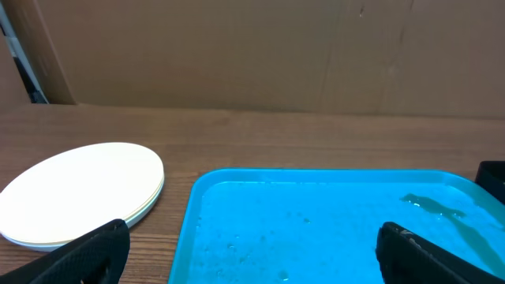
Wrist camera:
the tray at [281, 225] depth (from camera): 0.308 meters
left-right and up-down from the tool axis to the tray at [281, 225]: 0.033 meters to the right; 0.152 meters down
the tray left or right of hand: right
